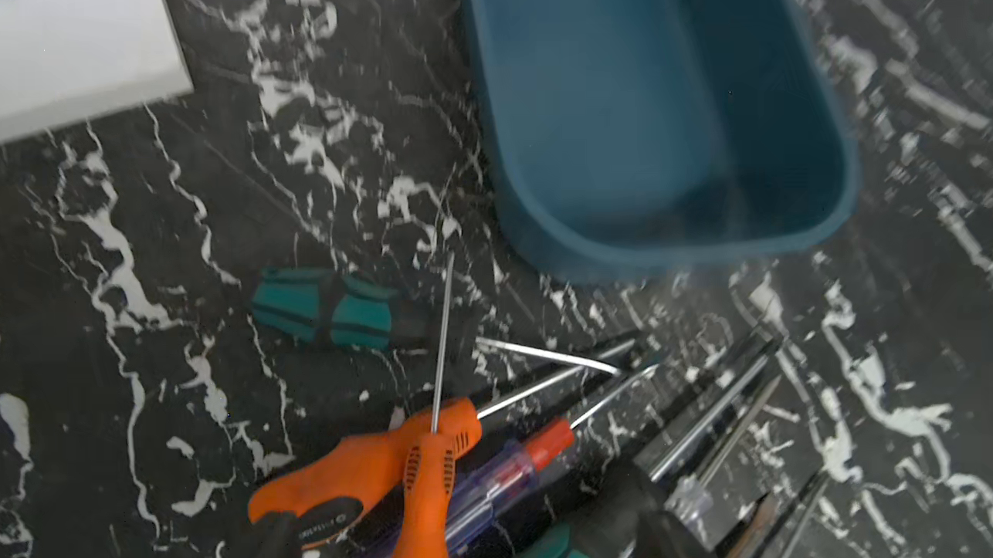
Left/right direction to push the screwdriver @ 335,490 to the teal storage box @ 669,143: right.
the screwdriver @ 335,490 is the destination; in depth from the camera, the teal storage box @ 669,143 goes closer
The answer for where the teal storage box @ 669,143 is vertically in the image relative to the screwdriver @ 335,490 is up.
